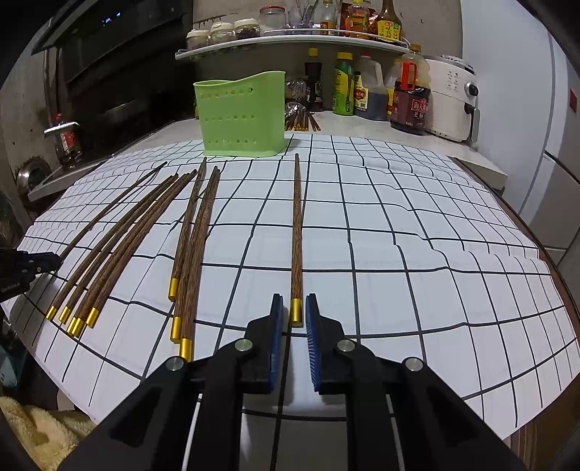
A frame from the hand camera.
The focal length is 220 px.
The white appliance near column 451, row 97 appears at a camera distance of 44.0 cm.
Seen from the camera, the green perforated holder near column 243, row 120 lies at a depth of 29.1 cm.
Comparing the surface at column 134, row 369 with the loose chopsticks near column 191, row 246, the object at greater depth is the loose chopsticks near column 191, row 246.
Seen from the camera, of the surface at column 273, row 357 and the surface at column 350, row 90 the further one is the surface at column 350, row 90.
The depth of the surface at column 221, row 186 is 25.5 cm.
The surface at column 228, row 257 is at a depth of 16.4 cm.
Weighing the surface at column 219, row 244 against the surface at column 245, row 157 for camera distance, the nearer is the surface at column 219, row 244.
